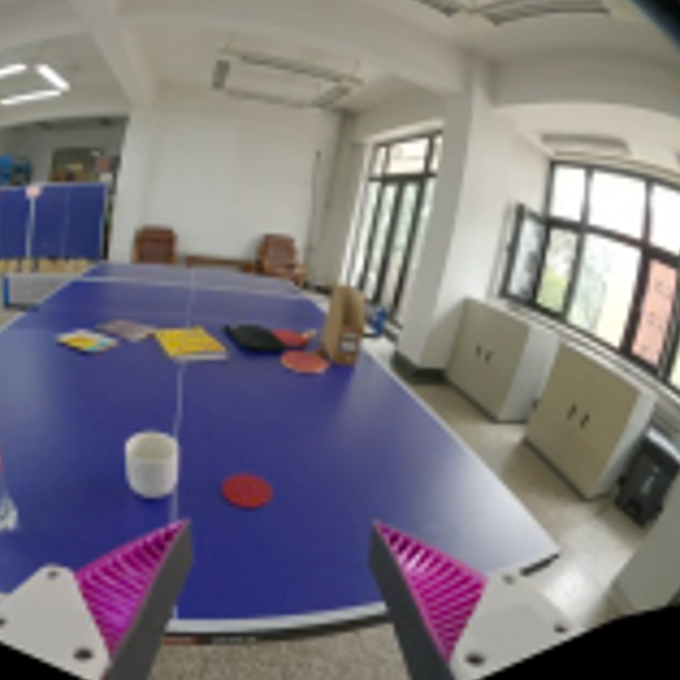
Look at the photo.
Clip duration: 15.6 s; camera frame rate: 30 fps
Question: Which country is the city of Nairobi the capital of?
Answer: Nairobi is the capital of Kenya.

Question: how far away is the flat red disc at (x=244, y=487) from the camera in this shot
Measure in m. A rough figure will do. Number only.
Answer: 0.6

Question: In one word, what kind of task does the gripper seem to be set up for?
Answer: Manipulation

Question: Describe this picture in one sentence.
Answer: A two-fingered gripper faces a blue table with several items on it, in a bright room with large windows, cabinets and chairs.

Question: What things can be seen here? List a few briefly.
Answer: Table, cup, discs, books, paper bag, cabinets, chairs, windows

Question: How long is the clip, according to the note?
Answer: 15.6 s

